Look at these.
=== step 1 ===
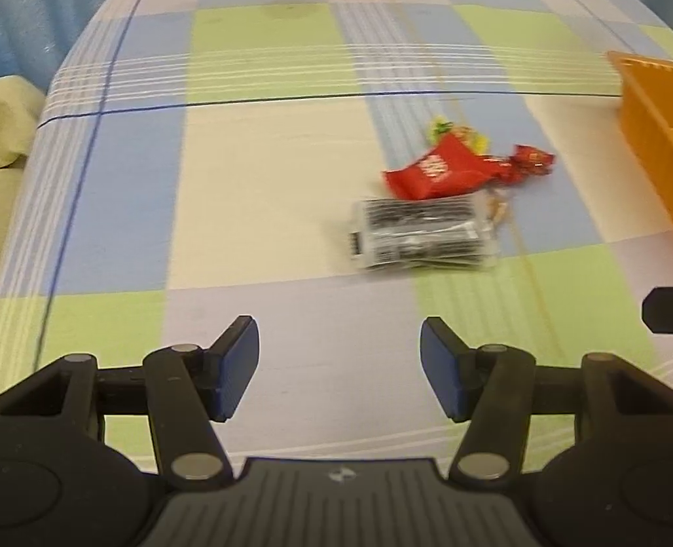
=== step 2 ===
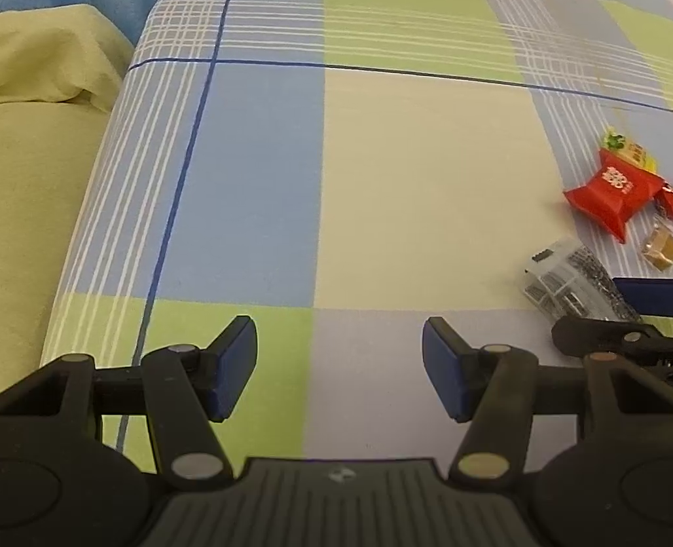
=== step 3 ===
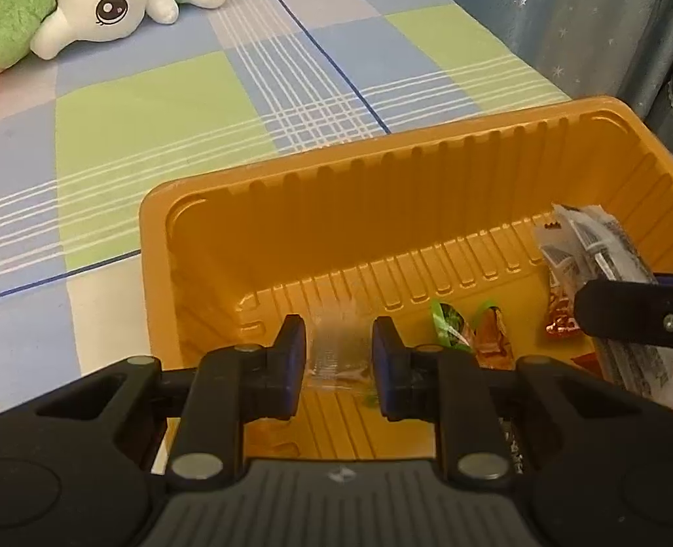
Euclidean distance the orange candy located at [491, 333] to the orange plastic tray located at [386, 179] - 88 mm
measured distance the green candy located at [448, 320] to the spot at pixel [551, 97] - 233 mm
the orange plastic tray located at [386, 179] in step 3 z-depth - 230 mm
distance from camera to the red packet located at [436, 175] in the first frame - 306 mm
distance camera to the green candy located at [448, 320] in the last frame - 224 mm
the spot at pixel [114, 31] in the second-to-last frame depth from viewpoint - 695 mm
